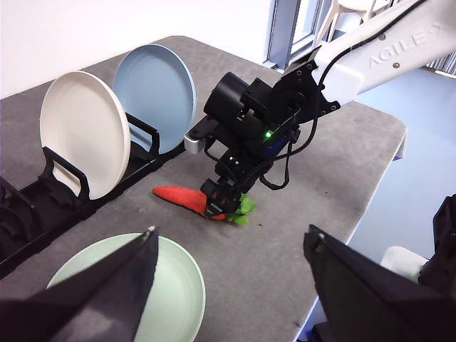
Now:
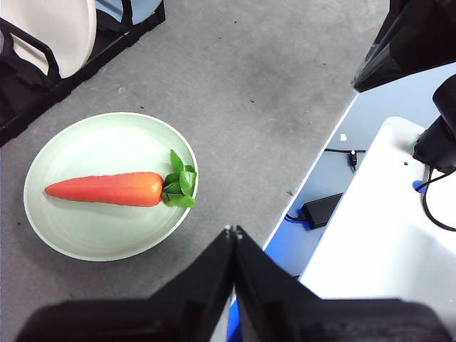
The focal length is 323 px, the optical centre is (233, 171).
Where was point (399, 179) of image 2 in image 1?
hidden
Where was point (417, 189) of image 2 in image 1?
hidden
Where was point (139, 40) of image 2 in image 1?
[162, 166]
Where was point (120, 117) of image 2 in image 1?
hidden
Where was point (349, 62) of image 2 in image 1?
[349, 191]
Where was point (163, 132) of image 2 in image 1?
[175, 254]
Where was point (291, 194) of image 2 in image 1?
[298, 325]
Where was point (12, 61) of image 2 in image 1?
[49, 182]
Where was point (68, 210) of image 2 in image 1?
hidden
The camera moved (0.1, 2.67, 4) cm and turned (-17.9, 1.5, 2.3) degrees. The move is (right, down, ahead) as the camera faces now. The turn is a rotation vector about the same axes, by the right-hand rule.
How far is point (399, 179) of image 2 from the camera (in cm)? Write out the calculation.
In image 1: hidden, so can't triangulate
Depth ≈ 44.5 cm
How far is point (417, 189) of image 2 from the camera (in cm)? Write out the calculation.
In image 1: hidden, so can't triangulate
Depth ≈ 43.6 cm
